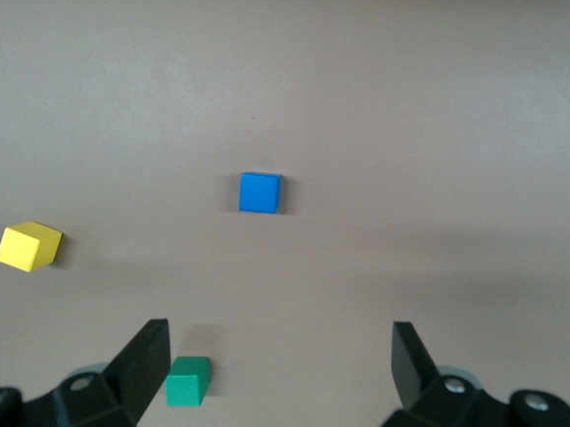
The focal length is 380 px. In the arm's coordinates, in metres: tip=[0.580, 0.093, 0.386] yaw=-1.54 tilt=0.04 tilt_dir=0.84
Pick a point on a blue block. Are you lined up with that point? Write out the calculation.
Blue block: at (261, 189)
Going straight down, the gripper lands at: (308, 211)
Offset right in the picture ≈ -0.060 m
Offset up in the picture ≈ 0.037 m
Picture right, in the arm's axes = (cos(yaw), sin(yaw)) = (cos(-1.54), sin(-1.54)) = (0.031, -1.000)
Picture up, in the arm's axes = (-sin(yaw), cos(yaw)) = (1.000, 0.031)
Move = offset right × picture right + offset up × picture up = -0.060 × (0.031, -1.000) + 0.037 × (1.000, 0.031) = (0.035, 0.061) m
Target = tip + move = (0.580, 0.093) + (0.035, 0.061) = (0.615, 0.154) m
Distance to move = √(0.035² + 0.061²) = 0.070 m
Lined up (within 0.02 m)? 0.070 ≥ 0.02, so no
